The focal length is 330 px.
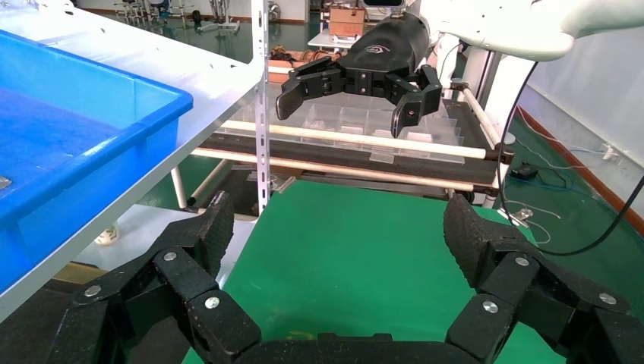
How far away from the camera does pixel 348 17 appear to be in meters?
3.086

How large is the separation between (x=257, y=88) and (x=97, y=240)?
1.865ft

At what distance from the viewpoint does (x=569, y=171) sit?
270.1 centimetres

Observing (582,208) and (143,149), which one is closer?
(143,149)

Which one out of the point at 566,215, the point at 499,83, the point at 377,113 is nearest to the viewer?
the point at 377,113

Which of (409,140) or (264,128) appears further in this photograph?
(409,140)

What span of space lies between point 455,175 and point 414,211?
11.15 inches

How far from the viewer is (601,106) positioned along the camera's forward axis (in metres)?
2.524

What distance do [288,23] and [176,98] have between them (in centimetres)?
568.7

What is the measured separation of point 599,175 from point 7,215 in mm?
3214

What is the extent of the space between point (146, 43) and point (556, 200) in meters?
2.669

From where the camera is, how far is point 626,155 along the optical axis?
7.389ft

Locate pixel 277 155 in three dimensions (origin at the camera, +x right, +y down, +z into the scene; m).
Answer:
(-0.149, -0.102, 1.090)

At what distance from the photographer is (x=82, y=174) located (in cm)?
23.6

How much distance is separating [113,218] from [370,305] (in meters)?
0.421

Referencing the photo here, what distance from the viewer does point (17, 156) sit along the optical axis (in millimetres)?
304

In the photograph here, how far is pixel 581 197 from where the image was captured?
2.384m

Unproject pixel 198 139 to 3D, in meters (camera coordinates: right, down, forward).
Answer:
(-0.161, -0.060, 0.428)

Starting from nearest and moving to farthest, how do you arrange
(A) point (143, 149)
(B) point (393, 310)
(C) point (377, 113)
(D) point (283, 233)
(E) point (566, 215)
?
(A) point (143, 149)
(B) point (393, 310)
(D) point (283, 233)
(C) point (377, 113)
(E) point (566, 215)

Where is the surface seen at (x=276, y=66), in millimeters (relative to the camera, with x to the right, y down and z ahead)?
(-228, -595, 1636)

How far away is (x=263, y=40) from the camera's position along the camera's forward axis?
637 mm

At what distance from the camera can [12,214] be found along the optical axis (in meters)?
0.194

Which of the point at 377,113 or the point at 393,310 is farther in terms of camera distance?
the point at 377,113
